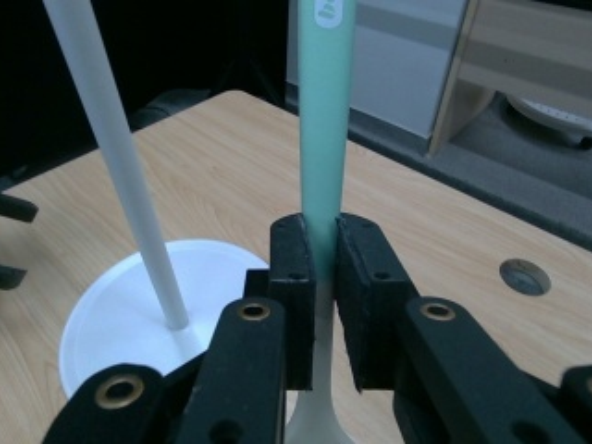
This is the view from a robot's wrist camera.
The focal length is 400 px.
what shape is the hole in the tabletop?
The hole is round.
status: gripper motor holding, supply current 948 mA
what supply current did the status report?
948 mA
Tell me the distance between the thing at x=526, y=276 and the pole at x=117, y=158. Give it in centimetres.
40.7 cm.
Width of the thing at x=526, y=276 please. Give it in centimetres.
4.7 cm.
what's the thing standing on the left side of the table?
It's a white pole on a flat white base.
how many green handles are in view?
There is one green handle.
